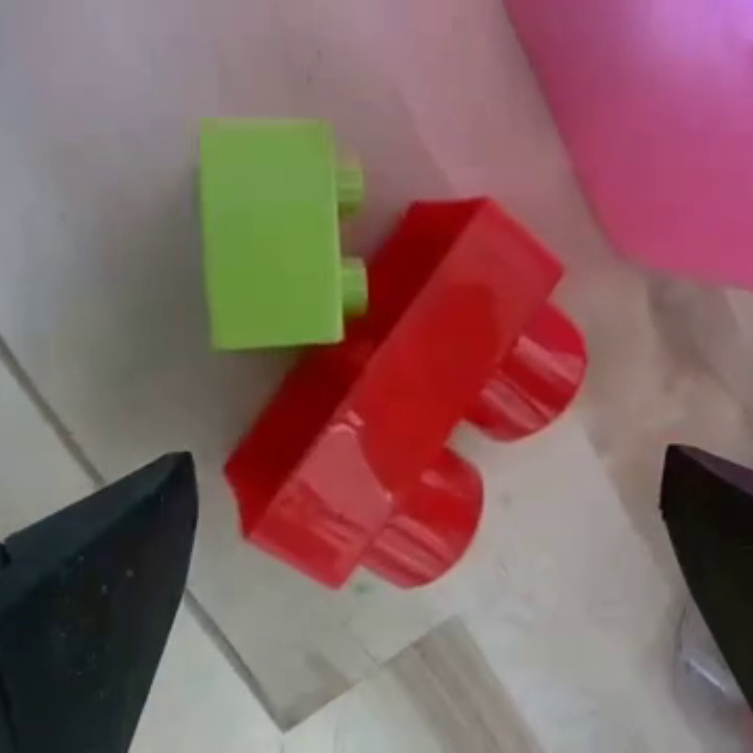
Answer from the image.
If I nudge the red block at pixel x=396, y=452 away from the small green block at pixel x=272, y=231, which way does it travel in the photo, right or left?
right
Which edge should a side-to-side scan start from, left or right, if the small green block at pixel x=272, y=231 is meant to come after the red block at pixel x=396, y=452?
right
